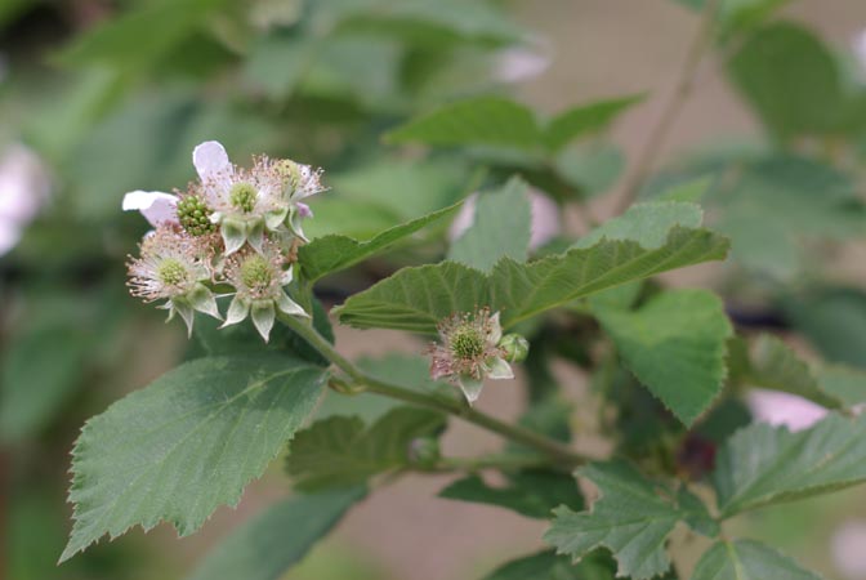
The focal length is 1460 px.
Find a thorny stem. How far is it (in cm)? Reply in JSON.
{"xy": [434, 402], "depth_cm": 28.0}
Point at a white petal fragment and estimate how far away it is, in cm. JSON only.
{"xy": [152, 205], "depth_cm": 26.6}
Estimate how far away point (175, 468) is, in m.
0.25
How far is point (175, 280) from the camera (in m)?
0.25
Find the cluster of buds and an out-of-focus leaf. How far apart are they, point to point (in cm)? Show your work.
Cluster of buds: pixel (223, 239), depth ≈ 25.4 cm
Out-of-focus leaf: pixel (522, 281), depth ≈ 25.5 cm
Gap across the image ≈ 5.3 cm
Depth gap = 25.5 − 25.4 = 0.1 cm
Straight-line distance = √(gap across the image² + depth gap²) = √(5.3² + 0.1²) = 5.3 cm
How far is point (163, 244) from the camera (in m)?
0.26
